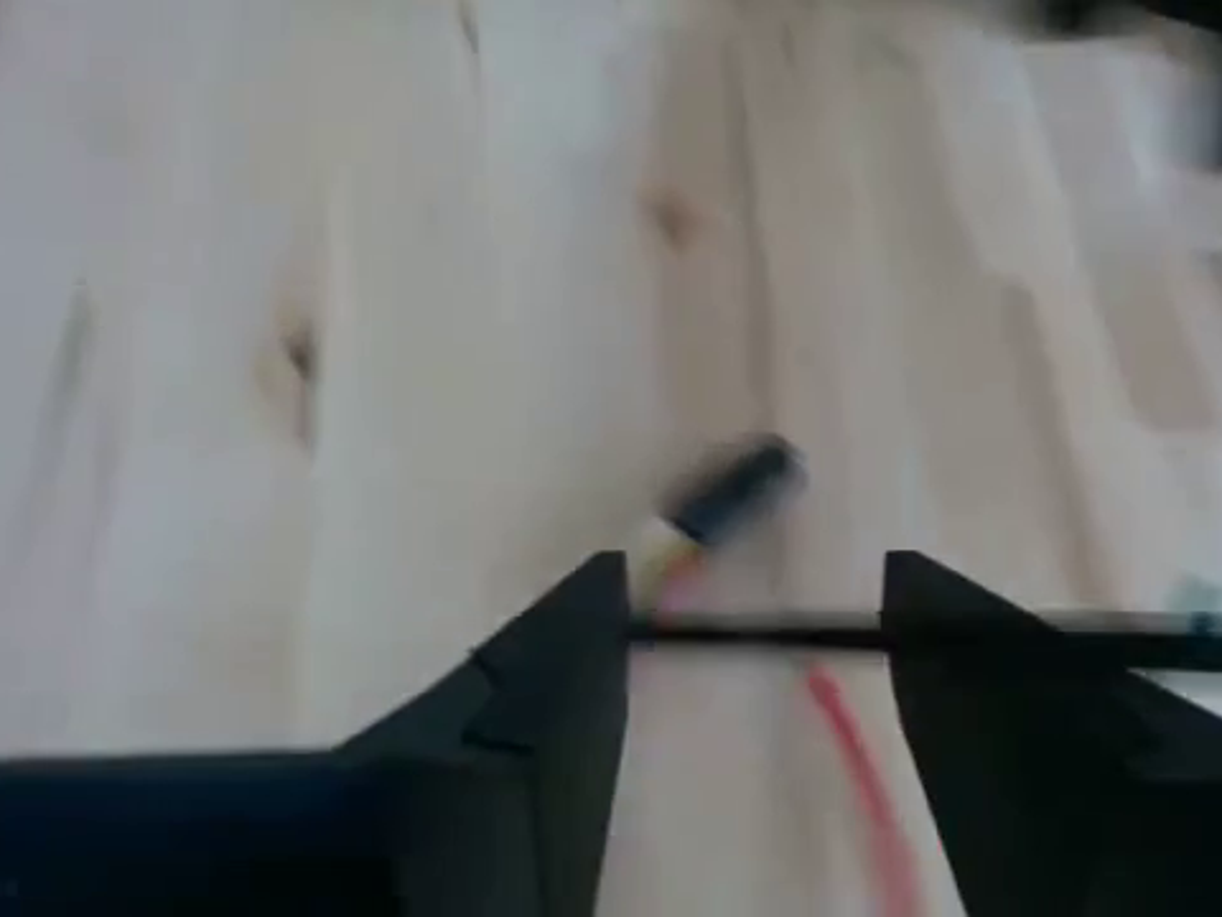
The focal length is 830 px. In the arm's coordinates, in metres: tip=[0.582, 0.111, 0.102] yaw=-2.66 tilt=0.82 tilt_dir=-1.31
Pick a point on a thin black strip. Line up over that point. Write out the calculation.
Thin black strip: pixel (1207, 648)
Spot straight below the gripper: (635, 706)
Gap right in the image ≈ 0.187 m
Gap up in the image ≈ 0.025 m
Image right, in the arm's axes = (cos(yaw), sin(yaw)) = (cos(-2.66), sin(-2.66)) = (-0.886, -0.463)
Image up, in the arm's axes = (-sin(yaw), cos(yaw)) = (0.463, -0.886)
Move = gap right × image right + gap up × image up = 0.187 × (-0.886, -0.463) + 0.025 × (0.463, -0.886) = (-0.154, -0.109) m
Goal = tip + move = (0.582, 0.111) + (-0.154, -0.109) = (0.428, 0.002) m
Distance to move = √((-0.154)² + (-0.109)²) = 0.189 m
Already lined up (within 0.02 m)? 0.189 ≥ 0.02, so no
